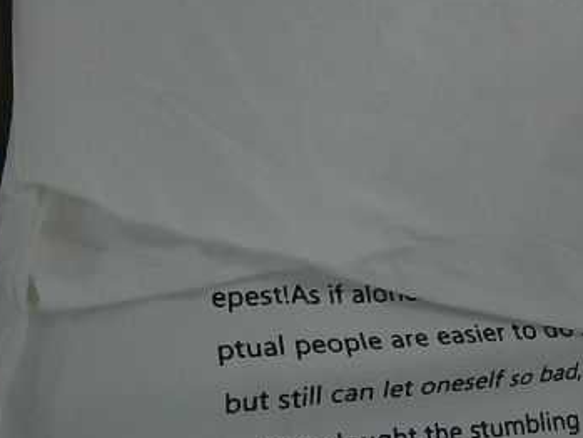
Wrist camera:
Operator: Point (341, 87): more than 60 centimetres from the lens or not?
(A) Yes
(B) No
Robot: B
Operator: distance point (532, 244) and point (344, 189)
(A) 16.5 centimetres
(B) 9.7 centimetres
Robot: B
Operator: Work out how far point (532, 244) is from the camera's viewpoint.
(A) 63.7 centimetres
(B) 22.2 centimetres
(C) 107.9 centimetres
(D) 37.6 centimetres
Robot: D
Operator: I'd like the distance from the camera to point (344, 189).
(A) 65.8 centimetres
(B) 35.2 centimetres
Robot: B
